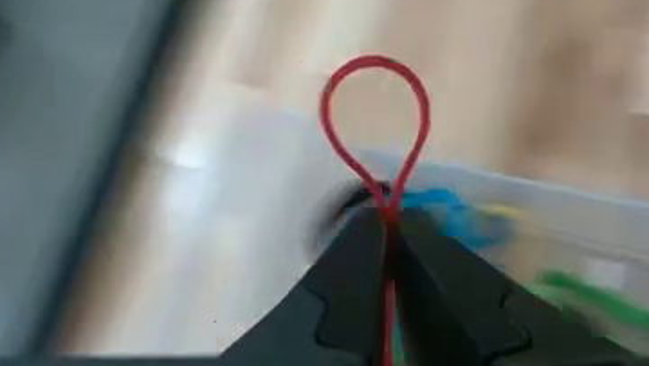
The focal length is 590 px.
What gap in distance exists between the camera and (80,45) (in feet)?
6.59

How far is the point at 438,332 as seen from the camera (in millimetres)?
76

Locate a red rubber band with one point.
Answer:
[375, 139]

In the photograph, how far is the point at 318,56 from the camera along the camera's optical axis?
0.32 meters

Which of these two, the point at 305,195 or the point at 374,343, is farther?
the point at 305,195

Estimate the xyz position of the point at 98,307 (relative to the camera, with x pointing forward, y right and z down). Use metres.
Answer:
(0.355, -0.134, 0.073)

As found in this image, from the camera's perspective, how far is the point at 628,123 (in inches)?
8.87

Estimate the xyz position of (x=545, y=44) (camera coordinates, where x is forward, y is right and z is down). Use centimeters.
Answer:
(25.1, 9.8, -6.1)

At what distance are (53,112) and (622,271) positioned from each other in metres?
2.07

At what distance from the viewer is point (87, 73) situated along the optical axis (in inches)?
76.69

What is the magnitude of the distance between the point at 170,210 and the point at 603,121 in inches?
9.29

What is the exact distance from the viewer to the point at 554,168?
0.776 feet

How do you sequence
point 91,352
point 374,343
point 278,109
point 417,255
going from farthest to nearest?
point 91,352 → point 278,109 → point 417,255 → point 374,343

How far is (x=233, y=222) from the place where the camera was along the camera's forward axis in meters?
0.32

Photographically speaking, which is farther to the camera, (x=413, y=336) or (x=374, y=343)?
(x=413, y=336)

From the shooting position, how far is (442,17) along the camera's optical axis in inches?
11.12

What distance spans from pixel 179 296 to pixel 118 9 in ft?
6.12

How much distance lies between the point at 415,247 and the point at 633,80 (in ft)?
0.61
